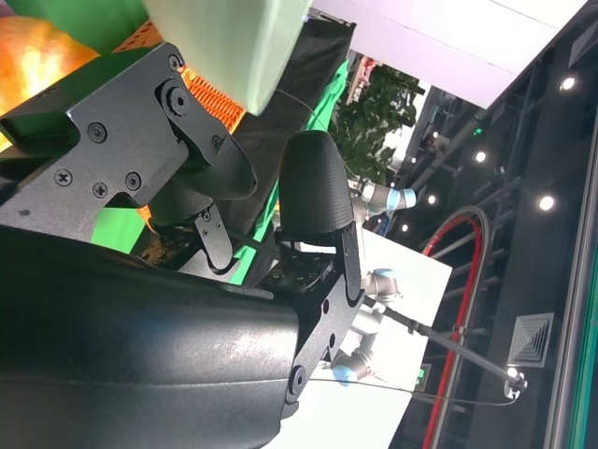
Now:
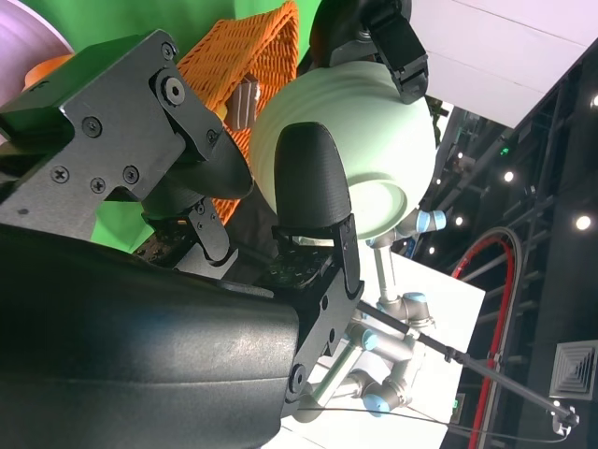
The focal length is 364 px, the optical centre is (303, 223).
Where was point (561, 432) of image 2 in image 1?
[510, 396]
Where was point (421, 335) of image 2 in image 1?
[387, 309]
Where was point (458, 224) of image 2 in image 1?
[431, 202]
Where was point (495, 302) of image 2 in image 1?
[462, 278]
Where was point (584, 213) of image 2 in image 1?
[548, 194]
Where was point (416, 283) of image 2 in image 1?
[387, 260]
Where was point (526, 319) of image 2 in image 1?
[490, 294]
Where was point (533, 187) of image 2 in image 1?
[503, 168]
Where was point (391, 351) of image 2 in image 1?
[360, 325]
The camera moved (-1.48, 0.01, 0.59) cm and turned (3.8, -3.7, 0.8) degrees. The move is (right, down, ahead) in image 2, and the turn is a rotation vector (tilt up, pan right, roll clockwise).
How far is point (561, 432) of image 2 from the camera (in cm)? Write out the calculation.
In image 1: (510, 396)
Lens distortion: small
Without the rotation = (510, 396) rotated by (-3.8, 3.7, -0.8) degrees = (553, 431)
Shift in x = 553 - 561 = -8 px, too small to triangulate
Depth ≈ 99.1 cm
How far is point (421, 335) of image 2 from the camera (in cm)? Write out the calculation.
In image 1: (387, 309)
Lens distortion: small
Without the rotation = (387, 309) rotated by (-3.8, 3.7, -0.8) degrees = (415, 335)
Shift in x = 415 - 421 = -6 px, too small to triangulate
Depth ≈ 95.2 cm
